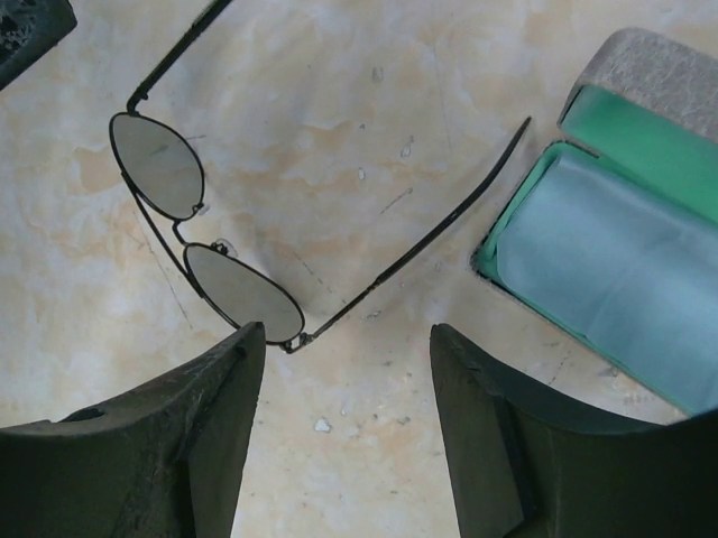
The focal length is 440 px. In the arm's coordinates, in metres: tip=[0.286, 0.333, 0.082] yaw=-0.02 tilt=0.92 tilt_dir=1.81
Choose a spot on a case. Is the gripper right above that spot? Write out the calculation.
Case: pixel (662, 73)
Where the gripper would land: (392, 315)
Error right in the picture ≈ 0.086 m
Error up in the picture ≈ 0.069 m
Picture right, in the arm's axes = (cos(yaw), sin(yaw)) = (cos(-0.02), sin(-0.02)) = (1.000, -0.020)
Picture up, in the arm's axes = (-sin(yaw), cos(yaw)) = (0.020, 1.000)
Move = error right × picture right + error up × picture up = 0.086 × (1.000, -0.020) + 0.069 × (0.020, 1.000) = (0.087, 0.067) m
New position = tip + move = (0.286, 0.333) + (0.087, 0.067) = (0.373, 0.400) m
Distance to move = √(0.087² + 0.067²) = 0.110 m
Lined up (within 0.02 m)? 0.110 ≥ 0.02, so no
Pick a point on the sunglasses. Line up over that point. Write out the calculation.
Sunglasses: pixel (238, 289)
Where the gripper would land: (392, 315)
Error right in the picture ≈ -0.063 m
Error up in the picture ≈ 0.013 m
Picture right, in the arm's axes = (cos(yaw), sin(yaw)) = (cos(-0.02), sin(-0.02)) = (1.000, -0.020)
Picture up, in the arm's axes = (-sin(yaw), cos(yaw)) = (0.020, 1.000)
Move = error right × picture right + error up × picture up = -0.063 × (1.000, -0.020) + 0.013 × (0.020, 1.000) = (-0.063, 0.014) m
New position = tip + move = (0.286, 0.333) + (-0.063, 0.014) = (0.223, 0.347) m
Distance to move = √((-0.063)² + 0.014²) = 0.065 m
Lined up before the move (within 0.02 m)? 0.065 ≥ 0.02, so no
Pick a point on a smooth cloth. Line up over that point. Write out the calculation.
Smooth cloth: pixel (617, 269)
Where the gripper would land: (392, 315)
Error right in the picture ≈ 0.096 m
Error up in the picture ≈ 0.023 m
Picture right, in the arm's axes = (cos(yaw), sin(yaw)) = (cos(-0.02), sin(-0.02)) = (1.000, -0.020)
Picture up, in the arm's axes = (-sin(yaw), cos(yaw)) = (0.020, 1.000)
Move = error right × picture right + error up × picture up = 0.096 × (1.000, -0.020) + 0.023 × (0.020, 1.000) = (0.096, 0.021) m
New position = tip + move = (0.286, 0.333) + (0.096, 0.021) = (0.382, 0.354) m
Distance to move = √(0.096² + 0.021²) = 0.098 m
Lined up before the move (within 0.02 m)? 0.098 ≥ 0.02, so no
